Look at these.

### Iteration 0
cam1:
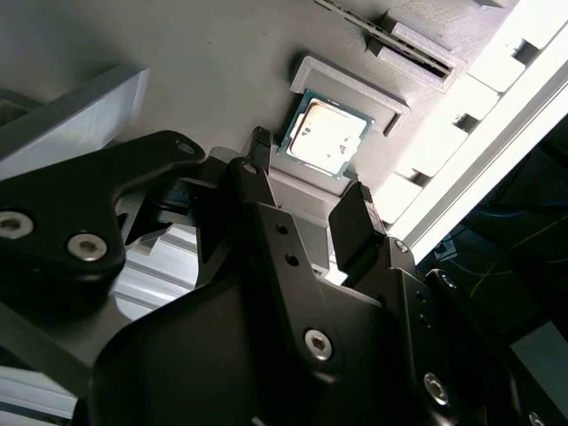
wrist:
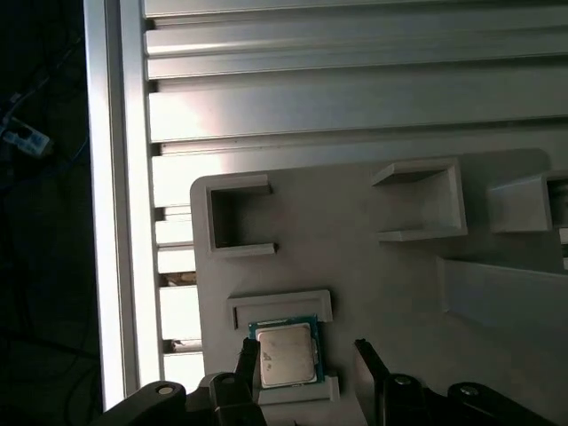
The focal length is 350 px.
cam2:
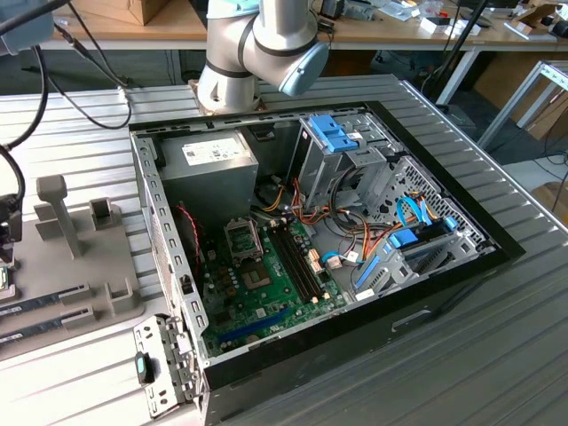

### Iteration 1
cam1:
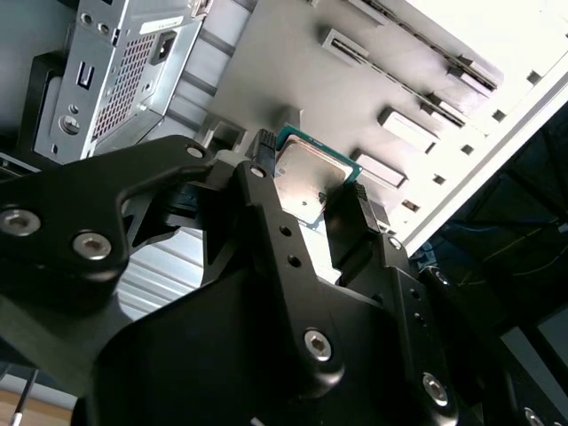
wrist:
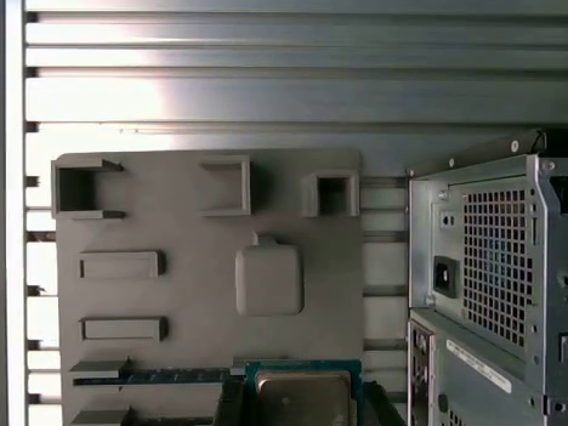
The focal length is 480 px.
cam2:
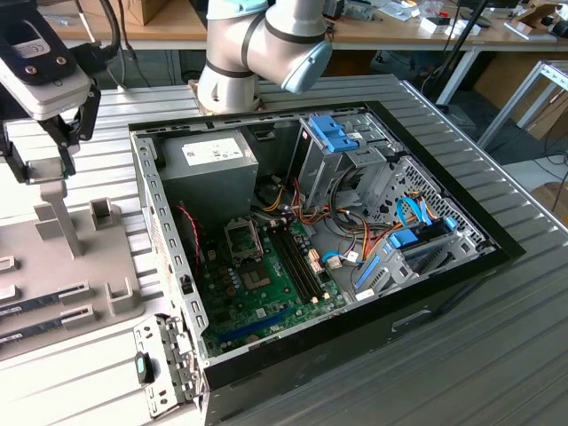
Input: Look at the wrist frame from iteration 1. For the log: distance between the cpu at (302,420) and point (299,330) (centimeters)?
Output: approximately 19.7 centimeters
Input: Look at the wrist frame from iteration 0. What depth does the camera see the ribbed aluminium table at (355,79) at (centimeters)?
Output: approximately 21.9 centimeters
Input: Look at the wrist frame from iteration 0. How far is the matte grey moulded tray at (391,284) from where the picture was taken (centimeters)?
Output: approximately 20.5 centimeters
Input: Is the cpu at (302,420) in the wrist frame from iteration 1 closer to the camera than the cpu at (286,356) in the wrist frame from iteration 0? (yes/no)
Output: yes
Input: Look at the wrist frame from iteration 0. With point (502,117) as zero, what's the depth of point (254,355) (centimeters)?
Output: approximately -8.5 centimeters
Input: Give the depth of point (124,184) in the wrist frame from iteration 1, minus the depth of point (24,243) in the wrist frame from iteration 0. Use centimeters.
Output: -68.9 centimeters
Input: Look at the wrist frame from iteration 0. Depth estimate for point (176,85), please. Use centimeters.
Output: approximately 21.9 centimeters
